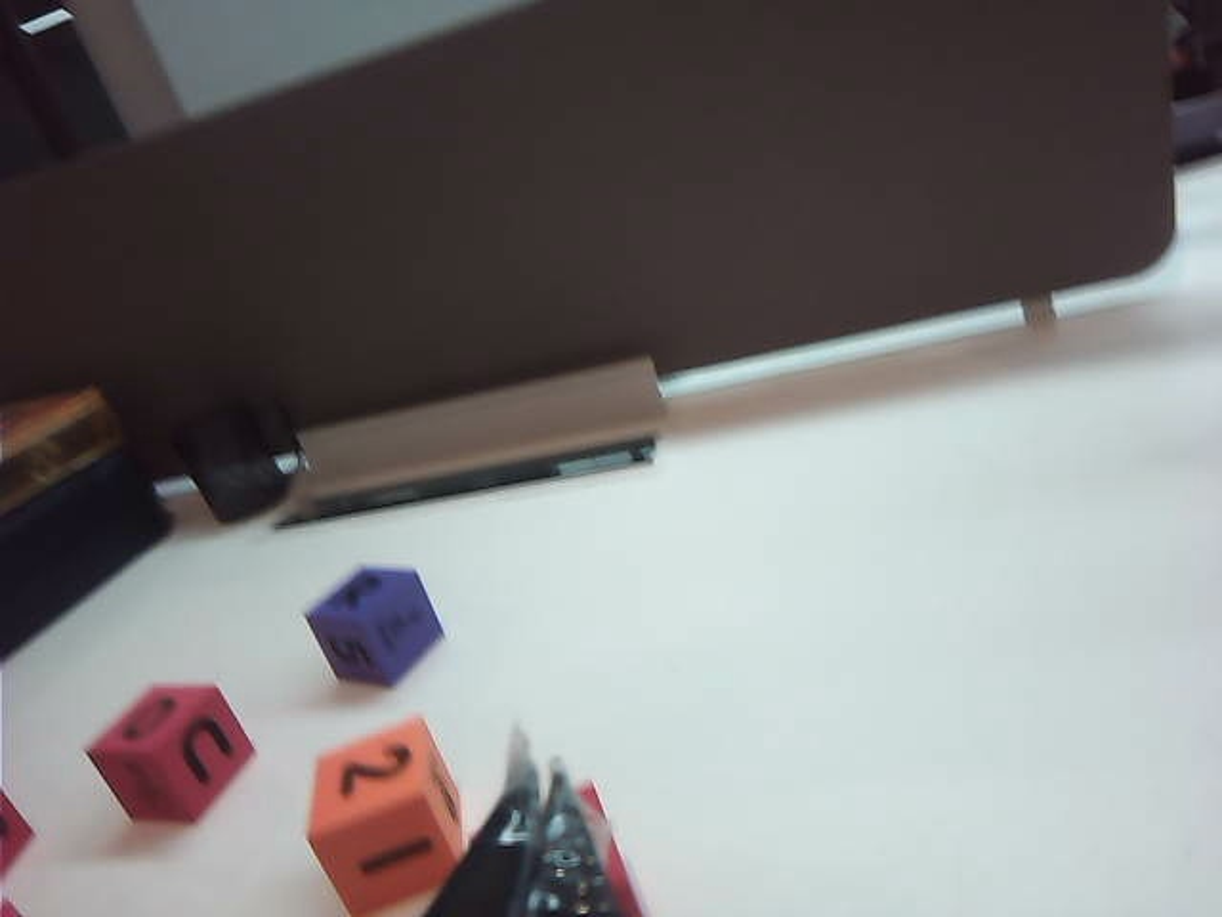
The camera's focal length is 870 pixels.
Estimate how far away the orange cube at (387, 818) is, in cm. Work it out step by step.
Real size ≈ 6.8 cm
Edges: (313, 849), (456, 790)
Size in pixels = sqrt((456 - 313)^2 + (849 - 790)^2) = 155 px
Depth = focal length * real size / size in pixels = 870 * 6.8 / 155 = 38.2 cm
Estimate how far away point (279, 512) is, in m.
0.85
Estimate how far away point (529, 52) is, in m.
0.67
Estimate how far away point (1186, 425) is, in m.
0.53
